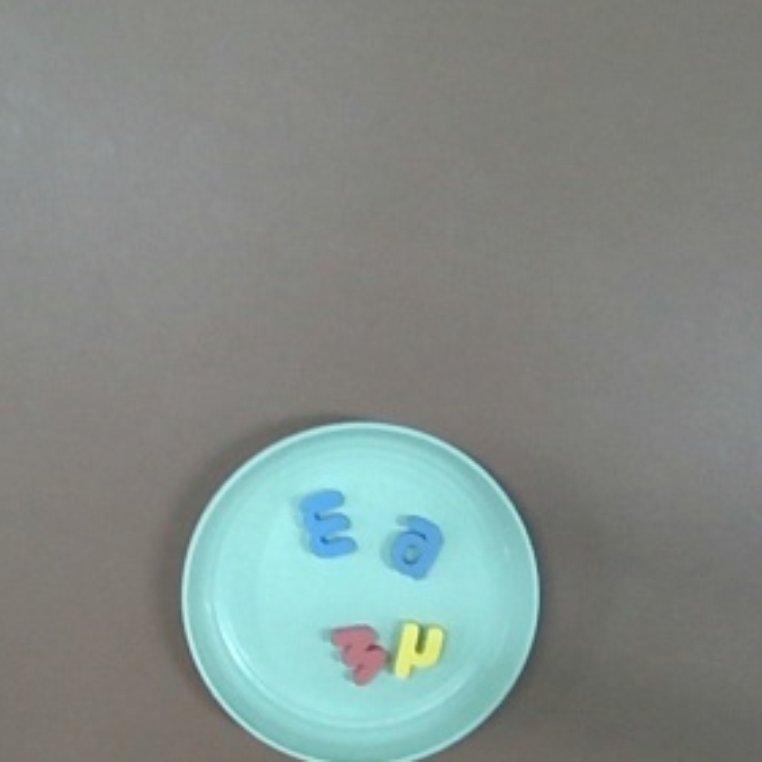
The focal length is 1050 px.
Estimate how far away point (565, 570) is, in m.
0.614
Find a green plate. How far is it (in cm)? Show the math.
Position in the image: (267, 600)
Edges: (183, 596), (538, 596)
Size in pixels = 538 - 183 = 355 px
Physical size ≈ 20.0 cm
Distance from the camera = focal length · physical size / size in pixels = 1050 · 20.0 / 355 = 59.2 cm
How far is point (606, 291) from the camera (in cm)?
58.6
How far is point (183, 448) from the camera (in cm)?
60.2
